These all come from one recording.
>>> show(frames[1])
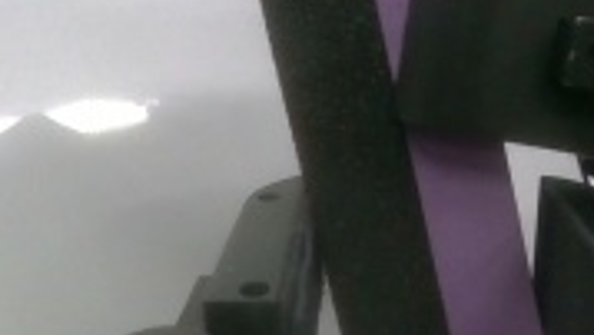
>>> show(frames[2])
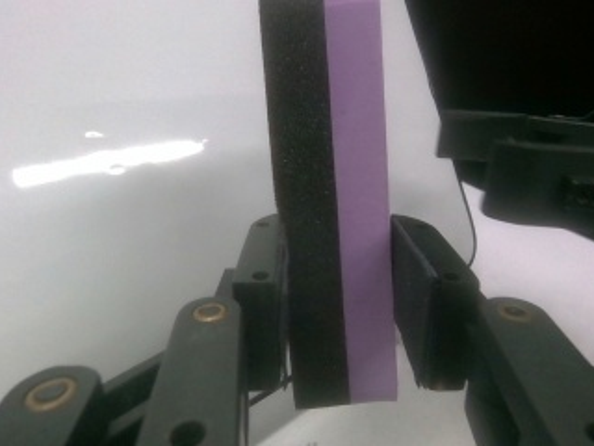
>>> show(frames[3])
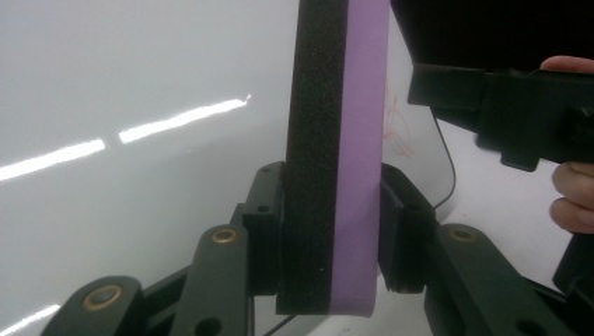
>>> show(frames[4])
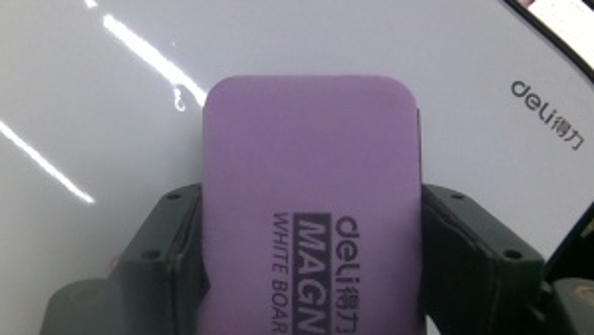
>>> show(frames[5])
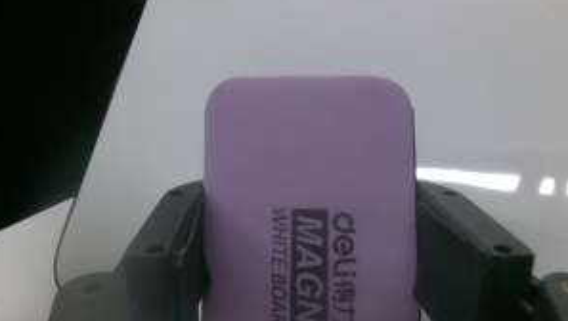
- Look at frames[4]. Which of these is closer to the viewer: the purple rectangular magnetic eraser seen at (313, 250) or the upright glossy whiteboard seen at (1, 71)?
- the purple rectangular magnetic eraser
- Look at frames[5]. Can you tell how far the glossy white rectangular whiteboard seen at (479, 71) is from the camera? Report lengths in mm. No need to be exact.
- around 170 mm
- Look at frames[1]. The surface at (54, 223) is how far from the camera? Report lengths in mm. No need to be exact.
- around 166 mm
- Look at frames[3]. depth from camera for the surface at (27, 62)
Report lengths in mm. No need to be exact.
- around 151 mm
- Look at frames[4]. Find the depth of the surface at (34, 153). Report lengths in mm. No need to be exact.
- around 119 mm
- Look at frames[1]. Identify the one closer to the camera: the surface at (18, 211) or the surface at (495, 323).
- the surface at (495, 323)
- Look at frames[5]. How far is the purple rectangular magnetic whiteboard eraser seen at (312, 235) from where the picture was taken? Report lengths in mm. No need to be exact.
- around 92 mm
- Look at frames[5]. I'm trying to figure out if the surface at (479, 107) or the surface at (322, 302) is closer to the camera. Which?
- the surface at (322, 302)
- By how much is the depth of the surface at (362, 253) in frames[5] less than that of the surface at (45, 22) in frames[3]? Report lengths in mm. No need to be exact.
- 68 mm
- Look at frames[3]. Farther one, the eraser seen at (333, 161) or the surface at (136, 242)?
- the surface at (136, 242)
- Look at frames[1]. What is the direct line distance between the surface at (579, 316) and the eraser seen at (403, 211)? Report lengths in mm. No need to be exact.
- around 32 mm
